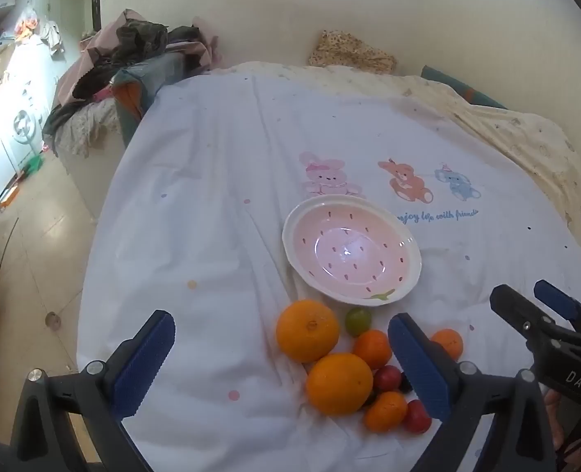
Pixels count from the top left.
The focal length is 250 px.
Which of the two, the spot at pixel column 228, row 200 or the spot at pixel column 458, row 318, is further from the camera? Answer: The spot at pixel column 228, row 200 is deeper.
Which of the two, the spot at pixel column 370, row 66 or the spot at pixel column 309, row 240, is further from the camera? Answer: The spot at pixel column 370, row 66 is deeper.
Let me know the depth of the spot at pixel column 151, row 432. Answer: Somewhere near 14.6 cm.
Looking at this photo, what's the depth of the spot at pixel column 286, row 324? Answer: It's about 22.7 cm away.
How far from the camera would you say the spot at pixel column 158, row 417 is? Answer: It's roughly 15.8 cm from the lens.
